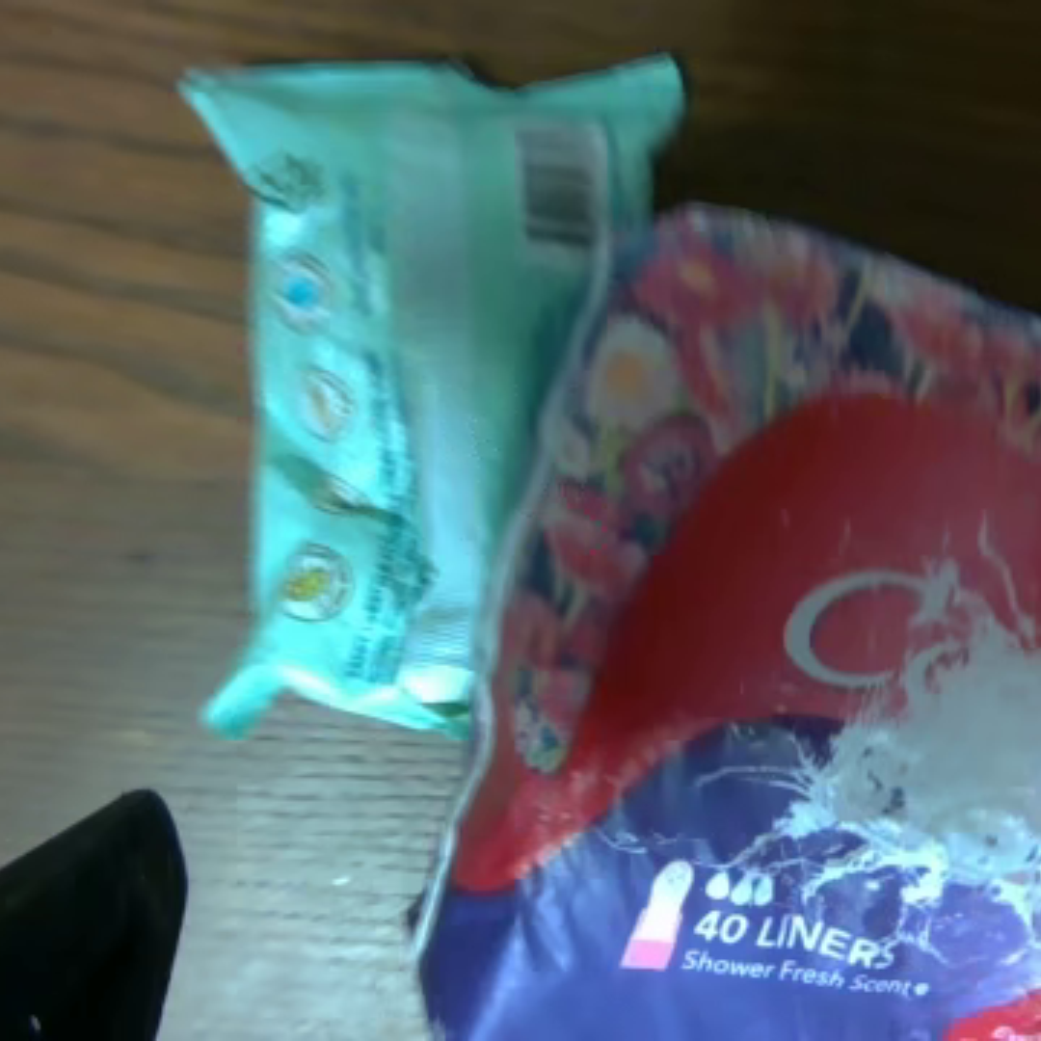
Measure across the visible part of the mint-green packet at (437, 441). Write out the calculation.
Physical size ≈ 11.9 cm
Edge pixels: (431, 65), (443, 730)
Apparent size = √((443 - 431)² + (730 - 65)²) = 665 px
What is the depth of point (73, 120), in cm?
17.5
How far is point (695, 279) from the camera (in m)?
0.111
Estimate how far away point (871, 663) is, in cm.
11.4
